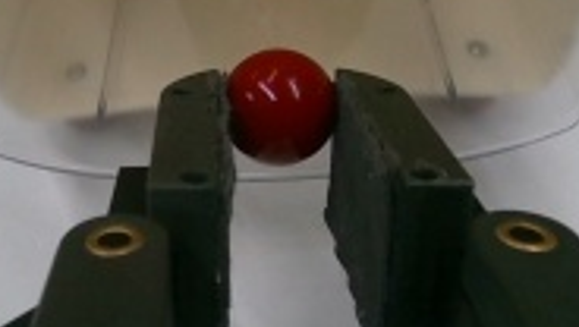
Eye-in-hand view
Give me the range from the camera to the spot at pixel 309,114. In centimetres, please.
About 10.3 centimetres
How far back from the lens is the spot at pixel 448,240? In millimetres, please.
About 78 millimetres
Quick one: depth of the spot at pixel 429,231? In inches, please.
About 3.0 inches
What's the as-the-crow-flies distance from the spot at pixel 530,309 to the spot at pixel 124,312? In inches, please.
About 1.4 inches
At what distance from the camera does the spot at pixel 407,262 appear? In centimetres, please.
About 7.9 centimetres
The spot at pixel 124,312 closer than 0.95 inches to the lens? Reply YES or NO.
NO
